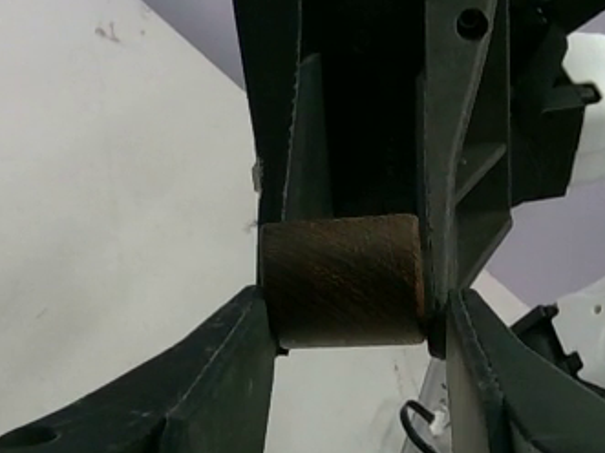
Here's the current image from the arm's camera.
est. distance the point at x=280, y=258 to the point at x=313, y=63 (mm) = 78
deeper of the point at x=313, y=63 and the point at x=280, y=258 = point at x=313, y=63
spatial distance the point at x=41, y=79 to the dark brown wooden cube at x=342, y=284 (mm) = 551
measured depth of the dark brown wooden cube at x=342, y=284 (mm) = 150
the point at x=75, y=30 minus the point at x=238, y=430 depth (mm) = 596
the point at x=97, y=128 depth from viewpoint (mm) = 634
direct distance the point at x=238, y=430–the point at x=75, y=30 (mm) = 667
